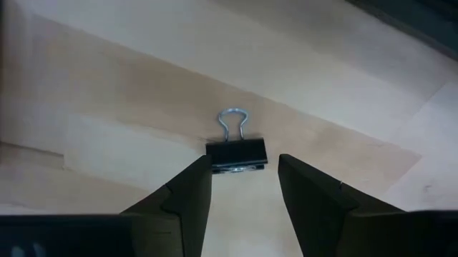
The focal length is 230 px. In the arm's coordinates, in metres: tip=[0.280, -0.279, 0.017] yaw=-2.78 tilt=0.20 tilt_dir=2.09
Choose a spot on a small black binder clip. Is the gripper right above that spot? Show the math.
Small black binder clip: pixel (236, 155)
Where the gripper would land: (247, 141)
Error right in the image ≈ -0.007 m
Error up in the image ≈ -0.006 m
Image right, in the arm's axes = (cos(yaw), sin(yaw)) = (cos(-2.78), sin(-2.78)) = (-0.935, -0.354)
Image up, in the arm's axes = (-sin(yaw), cos(yaw)) = (0.354, -0.935)
Move = error right × image right + error up × image up = -0.007 × (-0.935, -0.354) + (-0.006) × (0.354, -0.935) = (0.004, 0.008) m
Target = tip + move = (0.280, -0.279) + (0.004, 0.008) = (0.284, -0.271) m
Distance to move = √(0.004² + 0.008²) = 0.009 m
Lined up (within 0.02 m)? 0.009 < 0.02, so yes
